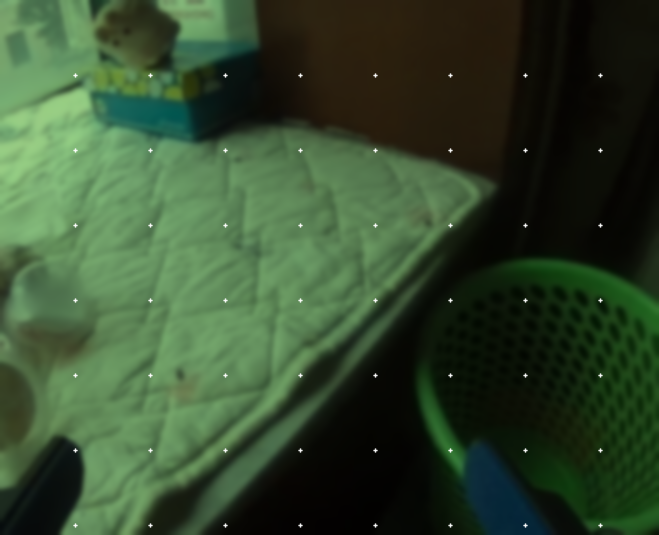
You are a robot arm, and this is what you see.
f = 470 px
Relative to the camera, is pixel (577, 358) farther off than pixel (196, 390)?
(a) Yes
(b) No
a
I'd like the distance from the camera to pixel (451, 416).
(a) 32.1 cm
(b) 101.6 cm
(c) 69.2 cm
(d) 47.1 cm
d
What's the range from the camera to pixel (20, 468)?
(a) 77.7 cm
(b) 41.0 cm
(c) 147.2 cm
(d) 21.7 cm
d
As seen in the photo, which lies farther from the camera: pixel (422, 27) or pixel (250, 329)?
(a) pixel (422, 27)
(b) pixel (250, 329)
a
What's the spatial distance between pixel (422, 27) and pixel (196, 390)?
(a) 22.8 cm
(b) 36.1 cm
b
